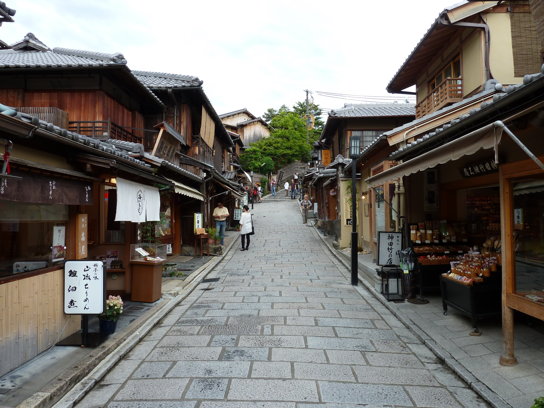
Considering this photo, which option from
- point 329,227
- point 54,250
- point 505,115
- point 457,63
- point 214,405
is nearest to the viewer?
point 214,405

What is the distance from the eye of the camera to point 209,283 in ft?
36.4

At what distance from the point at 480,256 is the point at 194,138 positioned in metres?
15.0

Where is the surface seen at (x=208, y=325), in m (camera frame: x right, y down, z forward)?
(-1.30, 2.50, 7.09)

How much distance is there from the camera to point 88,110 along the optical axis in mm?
12750

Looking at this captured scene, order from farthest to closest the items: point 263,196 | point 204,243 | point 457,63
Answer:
1. point 263,196
2. point 204,243
3. point 457,63

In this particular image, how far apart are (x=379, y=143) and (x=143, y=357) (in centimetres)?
956

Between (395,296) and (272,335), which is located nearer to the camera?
(272,335)

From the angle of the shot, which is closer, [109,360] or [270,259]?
[109,360]

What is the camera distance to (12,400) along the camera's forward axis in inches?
162

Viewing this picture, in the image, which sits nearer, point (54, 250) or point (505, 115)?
point (505, 115)

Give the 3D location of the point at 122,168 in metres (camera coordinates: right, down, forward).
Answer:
(-2.82, -0.67, 6.50)

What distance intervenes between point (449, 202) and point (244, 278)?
22.2 feet

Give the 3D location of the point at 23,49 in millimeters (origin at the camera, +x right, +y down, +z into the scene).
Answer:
(-11565, -7198, 16078)

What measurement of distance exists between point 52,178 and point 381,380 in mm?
5676

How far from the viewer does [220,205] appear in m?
18.7

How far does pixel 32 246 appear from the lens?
564 centimetres

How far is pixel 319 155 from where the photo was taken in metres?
34.7

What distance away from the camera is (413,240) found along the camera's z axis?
9.51 metres

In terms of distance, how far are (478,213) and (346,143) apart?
14.7 meters

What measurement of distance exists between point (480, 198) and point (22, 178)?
9436 millimetres

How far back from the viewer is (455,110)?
9.48 m

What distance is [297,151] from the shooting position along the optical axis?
49.3 meters
